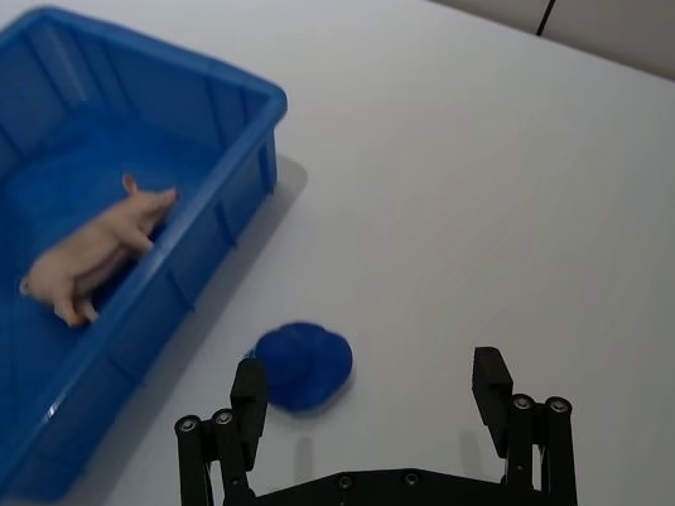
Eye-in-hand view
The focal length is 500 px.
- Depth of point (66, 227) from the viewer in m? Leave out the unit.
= 0.309
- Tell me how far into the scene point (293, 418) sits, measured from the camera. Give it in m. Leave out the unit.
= 0.258
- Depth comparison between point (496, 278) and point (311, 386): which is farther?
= point (496, 278)
